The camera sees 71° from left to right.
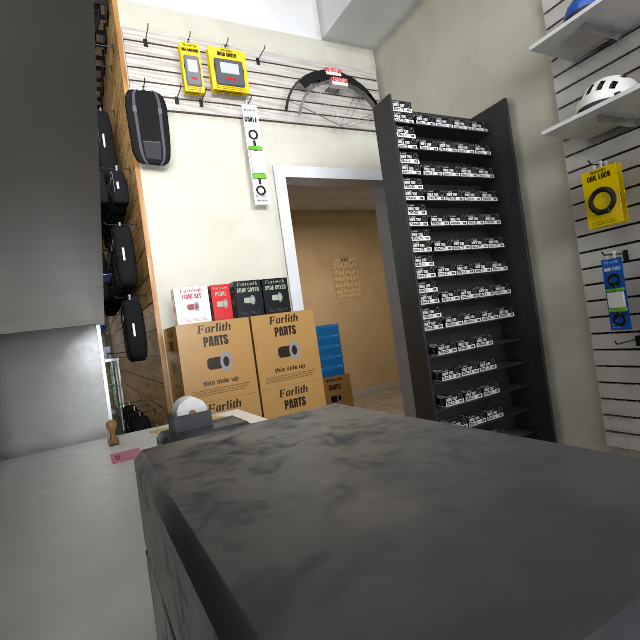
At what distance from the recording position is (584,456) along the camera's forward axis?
9.38 inches

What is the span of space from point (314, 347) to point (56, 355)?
1.259 m

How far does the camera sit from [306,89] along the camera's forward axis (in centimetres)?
293.8

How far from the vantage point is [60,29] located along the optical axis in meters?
0.150

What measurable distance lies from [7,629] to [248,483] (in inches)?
17.05

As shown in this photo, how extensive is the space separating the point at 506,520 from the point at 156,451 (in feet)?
0.992

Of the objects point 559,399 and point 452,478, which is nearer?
point 452,478

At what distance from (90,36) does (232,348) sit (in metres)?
2.084

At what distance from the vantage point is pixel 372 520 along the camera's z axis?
0.650ft

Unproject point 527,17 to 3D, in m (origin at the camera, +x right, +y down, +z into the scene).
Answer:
(1.019, -1.485, 2.192)

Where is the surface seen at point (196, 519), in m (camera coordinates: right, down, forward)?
(-0.063, 0.101, 0.227)

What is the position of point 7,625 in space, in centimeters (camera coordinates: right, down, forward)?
(-34.3, 33.6, 49.1)

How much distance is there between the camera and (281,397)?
2.295 metres

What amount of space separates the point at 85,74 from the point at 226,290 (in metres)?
2.197

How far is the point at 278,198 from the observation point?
9.133ft

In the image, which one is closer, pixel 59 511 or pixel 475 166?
pixel 59 511

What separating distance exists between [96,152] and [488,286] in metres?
2.309

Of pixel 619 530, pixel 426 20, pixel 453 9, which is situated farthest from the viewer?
pixel 426 20

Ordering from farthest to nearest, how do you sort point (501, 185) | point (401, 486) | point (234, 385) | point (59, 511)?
point (501, 185) → point (234, 385) → point (59, 511) → point (401, 486)

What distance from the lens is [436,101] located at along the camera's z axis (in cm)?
277.2

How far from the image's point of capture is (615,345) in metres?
1.994

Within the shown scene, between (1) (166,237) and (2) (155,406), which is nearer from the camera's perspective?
(1) (166,237)

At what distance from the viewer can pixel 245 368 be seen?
2.220 m
